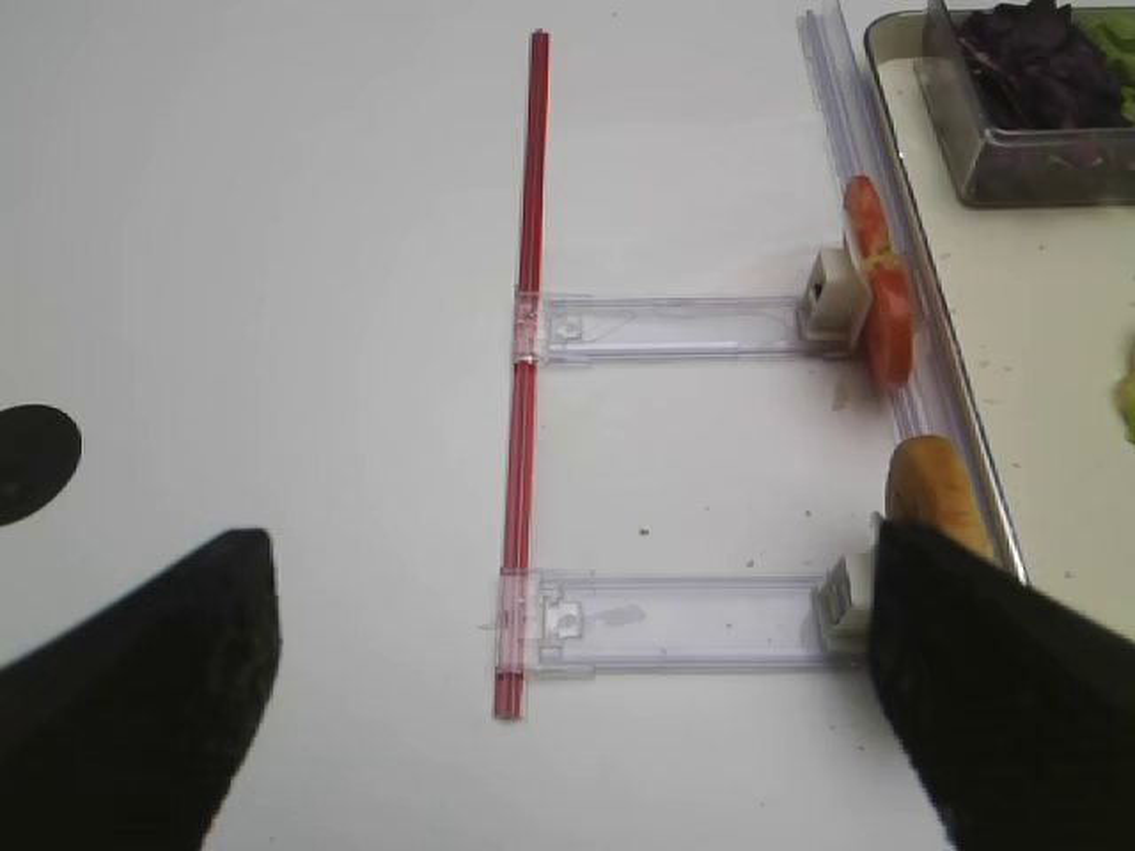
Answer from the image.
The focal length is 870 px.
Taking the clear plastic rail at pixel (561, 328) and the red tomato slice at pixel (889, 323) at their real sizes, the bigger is the clear plastic rail.
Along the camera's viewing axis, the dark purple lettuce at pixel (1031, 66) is 18 inches out.
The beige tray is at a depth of 16 inches.
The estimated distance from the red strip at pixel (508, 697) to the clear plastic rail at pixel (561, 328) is 7 inches.
